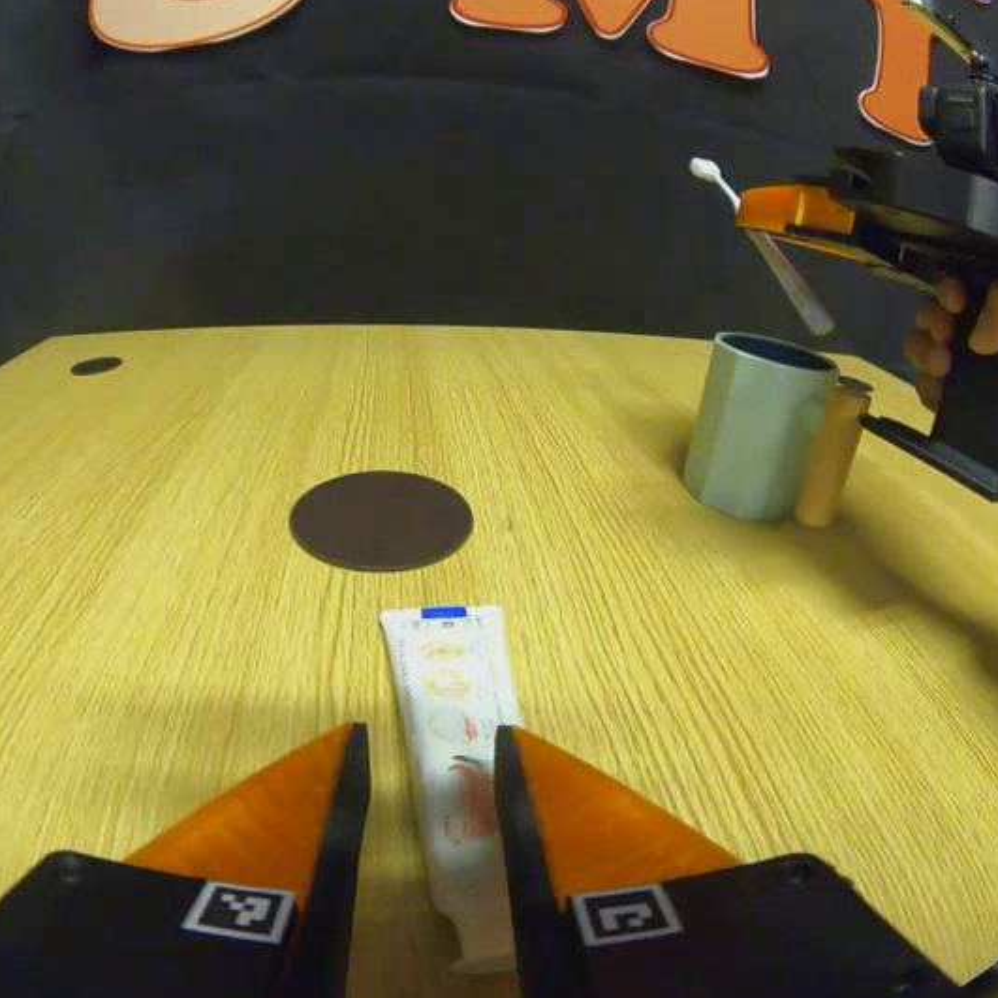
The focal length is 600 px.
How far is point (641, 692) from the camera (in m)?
0.213
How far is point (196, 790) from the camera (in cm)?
16.4
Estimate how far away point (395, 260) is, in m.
0.612
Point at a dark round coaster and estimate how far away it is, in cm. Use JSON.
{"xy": [380, 519], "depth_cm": 31.9}
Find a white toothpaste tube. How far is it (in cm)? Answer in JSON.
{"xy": [455, 688], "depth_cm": 19.8}
